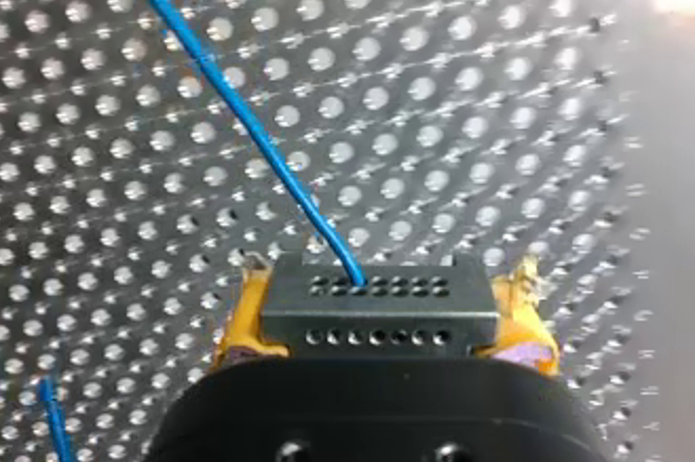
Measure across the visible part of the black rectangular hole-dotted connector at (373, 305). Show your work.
True span ≈ 4.2 cm
Endpoints: (265, 305), (495, 305)
Span in pixels = 495 - 265 = 230 px
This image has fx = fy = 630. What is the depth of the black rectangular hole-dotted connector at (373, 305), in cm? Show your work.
Depth = focal length * true span / span in pixels = 630 * 4.2 / 230 = 11.5 cm
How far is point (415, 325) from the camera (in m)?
0.116
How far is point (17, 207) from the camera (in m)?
0.313
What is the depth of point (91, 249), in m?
0.315
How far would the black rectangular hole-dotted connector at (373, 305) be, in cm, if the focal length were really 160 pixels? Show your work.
Depth = focal length * true span / span in pixels = 160 * 4.2 / 230 = 2.9 cm
